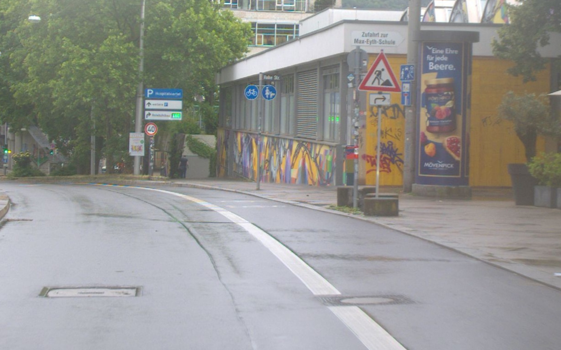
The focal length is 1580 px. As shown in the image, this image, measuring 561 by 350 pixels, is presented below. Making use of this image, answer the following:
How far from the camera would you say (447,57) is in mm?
39147

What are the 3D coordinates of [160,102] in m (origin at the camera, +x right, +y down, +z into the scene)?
(-5.56, -3.35, 72.88)

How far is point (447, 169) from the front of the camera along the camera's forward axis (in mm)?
39288

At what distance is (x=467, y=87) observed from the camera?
3912cm

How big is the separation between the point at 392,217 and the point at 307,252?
7.16 m

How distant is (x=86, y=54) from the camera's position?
78.9 m

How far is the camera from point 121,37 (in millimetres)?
78415

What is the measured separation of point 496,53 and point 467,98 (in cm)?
485

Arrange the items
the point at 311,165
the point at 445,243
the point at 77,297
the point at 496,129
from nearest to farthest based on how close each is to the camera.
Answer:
1. the point at 77,297
2. the point at 445,243
3. the point at 496,129
4. the point at 311,165

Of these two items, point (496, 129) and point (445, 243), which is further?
point (496, 129)

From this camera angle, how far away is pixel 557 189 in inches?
1260

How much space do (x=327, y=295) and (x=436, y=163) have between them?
84.1ft

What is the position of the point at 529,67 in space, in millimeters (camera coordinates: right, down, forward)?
(6209, -2678, 39495)

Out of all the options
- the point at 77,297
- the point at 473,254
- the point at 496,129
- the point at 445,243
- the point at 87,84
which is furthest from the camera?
the point at 87,84

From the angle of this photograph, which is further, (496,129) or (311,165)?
(311,165)

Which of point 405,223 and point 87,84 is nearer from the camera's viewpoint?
point 405,223

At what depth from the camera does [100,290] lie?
14.7 m

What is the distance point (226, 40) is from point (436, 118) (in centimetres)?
4094

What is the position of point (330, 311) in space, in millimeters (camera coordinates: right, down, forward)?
(409, 1109, 12882)

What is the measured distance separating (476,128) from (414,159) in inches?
178

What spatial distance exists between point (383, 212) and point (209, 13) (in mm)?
52964

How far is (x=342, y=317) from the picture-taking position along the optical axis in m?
12.6

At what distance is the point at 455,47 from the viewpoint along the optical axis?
3905 cm
